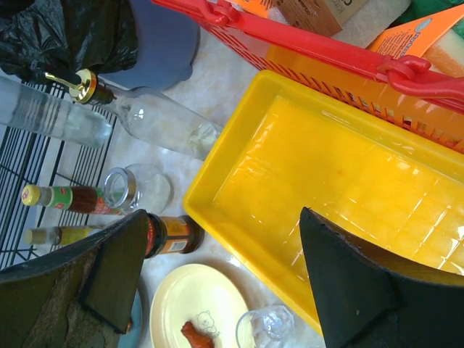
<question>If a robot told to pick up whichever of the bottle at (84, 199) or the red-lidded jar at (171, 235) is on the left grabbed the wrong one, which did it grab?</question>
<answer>The red-lidded jar.</answer>
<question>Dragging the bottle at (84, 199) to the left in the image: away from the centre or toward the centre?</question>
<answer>Away from the centre.</answer>
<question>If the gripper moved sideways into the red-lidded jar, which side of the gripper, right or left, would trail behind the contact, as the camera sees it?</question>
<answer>Right.</answer>
